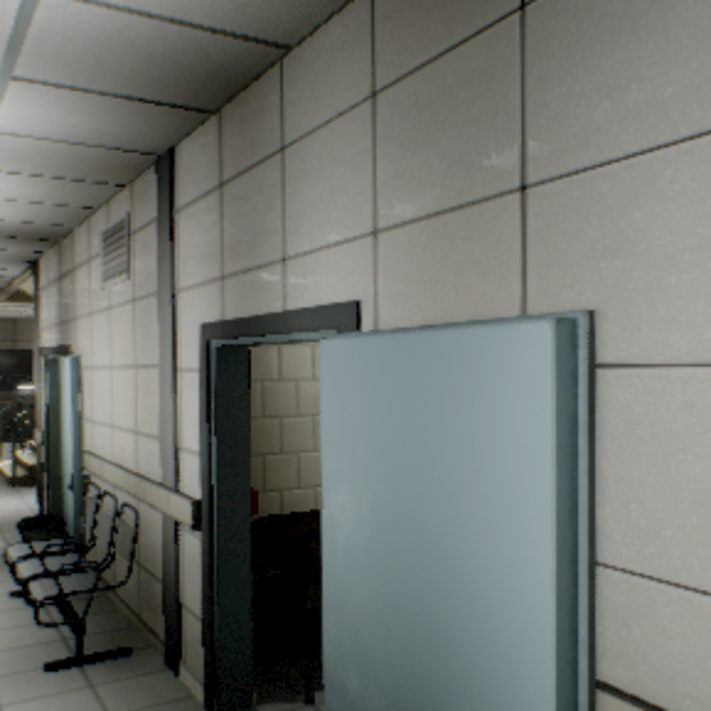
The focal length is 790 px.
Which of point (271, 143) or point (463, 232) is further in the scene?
point (271, 143)

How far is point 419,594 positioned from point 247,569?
93.7 inches

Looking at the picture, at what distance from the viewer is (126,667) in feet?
17.0

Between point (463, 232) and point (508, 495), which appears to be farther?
point (463, 232)

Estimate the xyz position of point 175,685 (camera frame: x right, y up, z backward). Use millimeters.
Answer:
(-1078, -2037, -4873)

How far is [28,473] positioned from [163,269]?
988 cm

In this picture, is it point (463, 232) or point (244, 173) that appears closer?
point (463, 232)

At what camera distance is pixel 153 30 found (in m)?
3.29

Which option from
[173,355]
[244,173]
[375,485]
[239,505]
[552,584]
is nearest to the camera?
[552,584]

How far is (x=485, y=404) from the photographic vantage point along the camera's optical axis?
6.37ft

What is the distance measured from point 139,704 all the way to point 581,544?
12.3ft

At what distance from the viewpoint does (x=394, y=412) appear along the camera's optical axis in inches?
95.1

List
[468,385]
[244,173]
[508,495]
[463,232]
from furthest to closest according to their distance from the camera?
[244,173] > [463,232] > [468,385] > [508,495]

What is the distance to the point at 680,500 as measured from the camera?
1660 mm

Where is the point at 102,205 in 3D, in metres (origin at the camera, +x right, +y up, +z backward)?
(-2.07, 1.23, -6.87)

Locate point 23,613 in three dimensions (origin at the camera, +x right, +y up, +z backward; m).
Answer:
(-2.60, -2.07, -6.45)

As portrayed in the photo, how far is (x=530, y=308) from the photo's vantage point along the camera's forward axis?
2106 mm

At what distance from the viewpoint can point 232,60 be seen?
357 centimetres

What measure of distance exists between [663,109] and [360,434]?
4.63ft

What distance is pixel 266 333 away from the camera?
3.67 m

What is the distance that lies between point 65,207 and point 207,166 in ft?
9.59

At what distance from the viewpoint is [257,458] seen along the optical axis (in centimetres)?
533

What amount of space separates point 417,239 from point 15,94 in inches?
99.9
